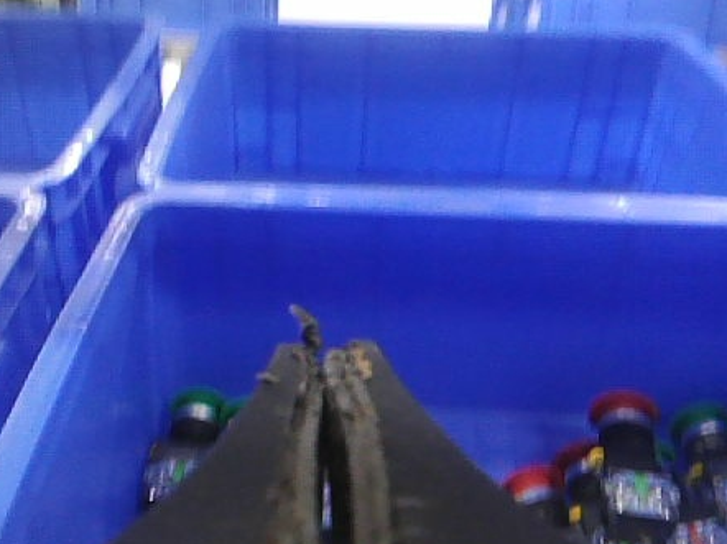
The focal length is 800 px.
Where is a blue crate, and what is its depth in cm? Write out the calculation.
Location: (277, 102)
Edge pixels: (491, 184), (494, 33)
Size in pixels = sqrt((494 - 491)**2 + (184 - 33)**2) = 151 px
Physical size ~ 14.8 cm
Distance = focal length * physical size / size in pixels = 800 * 14.8 / 151 = 78.4 cm
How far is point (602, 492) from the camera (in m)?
0.434
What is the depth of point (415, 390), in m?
0.521
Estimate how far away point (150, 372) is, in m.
0.466
